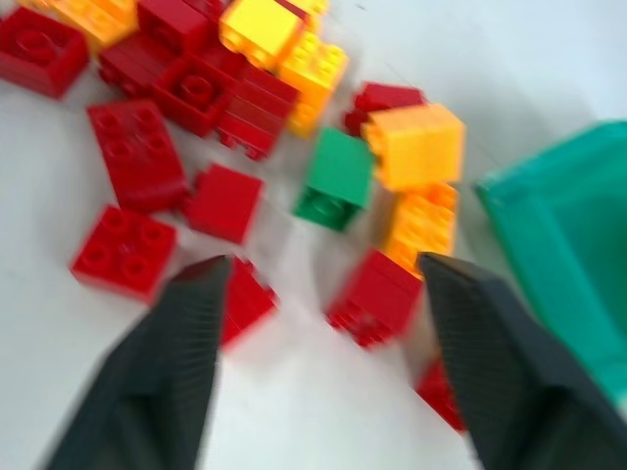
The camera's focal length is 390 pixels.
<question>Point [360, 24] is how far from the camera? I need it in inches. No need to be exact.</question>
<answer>About 10 in</answer>
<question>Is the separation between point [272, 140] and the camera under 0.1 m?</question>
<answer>No</answer>
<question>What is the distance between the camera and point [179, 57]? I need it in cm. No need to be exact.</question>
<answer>About 18 cm</answer>
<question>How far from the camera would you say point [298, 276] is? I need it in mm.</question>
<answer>About 174 mm</answer>
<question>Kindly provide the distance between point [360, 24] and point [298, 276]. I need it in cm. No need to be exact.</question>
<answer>About 19 cm</answer>
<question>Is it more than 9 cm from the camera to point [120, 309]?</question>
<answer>Yes</answer>
